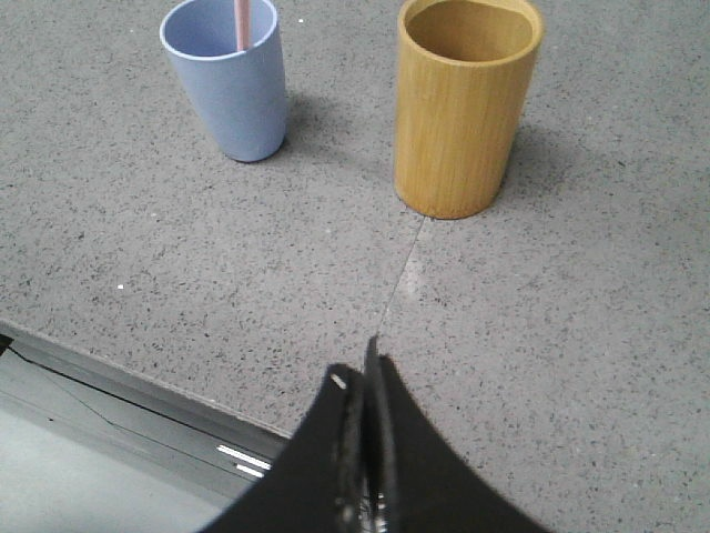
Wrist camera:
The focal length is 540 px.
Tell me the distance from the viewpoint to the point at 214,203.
16.4 in
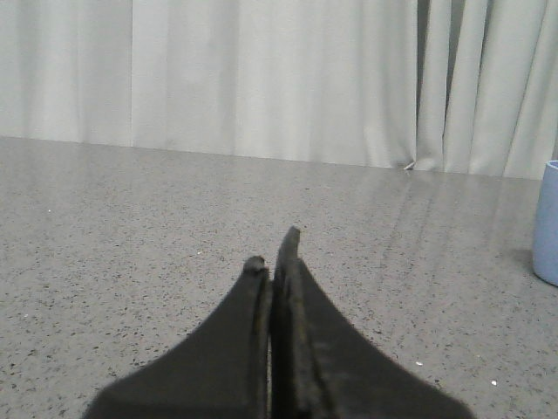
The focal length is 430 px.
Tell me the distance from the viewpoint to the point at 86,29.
27.9 in
